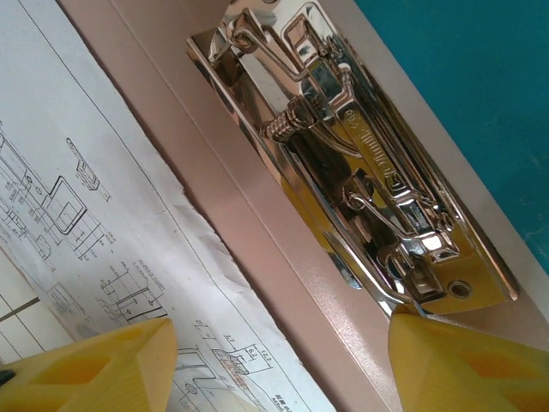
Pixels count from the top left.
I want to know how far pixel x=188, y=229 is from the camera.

13.3 cm

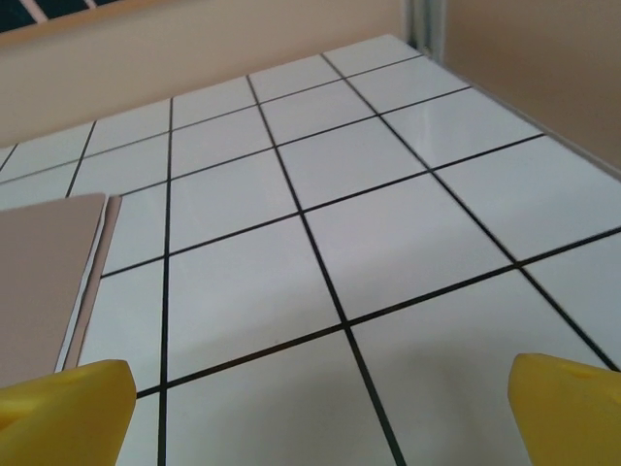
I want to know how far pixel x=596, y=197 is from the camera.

23.2 cm

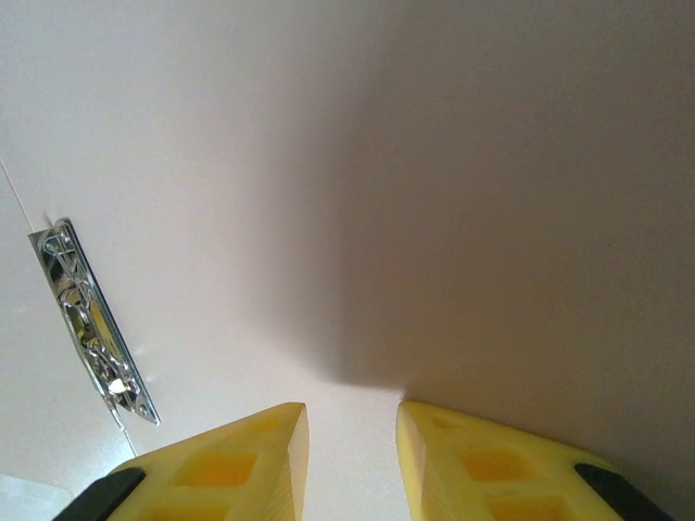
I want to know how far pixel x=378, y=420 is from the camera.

9.5 cm

